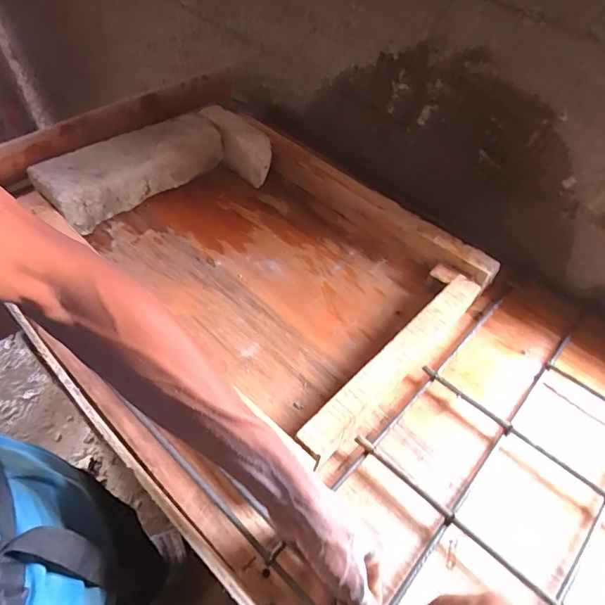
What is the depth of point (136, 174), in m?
0.656
